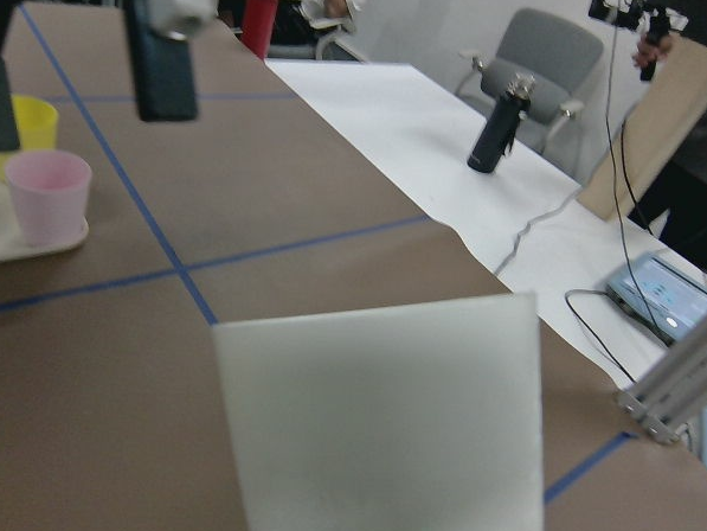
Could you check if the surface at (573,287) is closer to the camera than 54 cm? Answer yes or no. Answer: No
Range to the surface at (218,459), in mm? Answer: ~453 mm
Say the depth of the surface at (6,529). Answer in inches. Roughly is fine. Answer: ~15 in
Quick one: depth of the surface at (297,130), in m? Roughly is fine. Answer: ~0.94 m
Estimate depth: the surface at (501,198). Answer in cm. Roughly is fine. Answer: ~120 cm
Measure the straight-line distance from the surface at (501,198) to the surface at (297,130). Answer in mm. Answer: ~505 mm
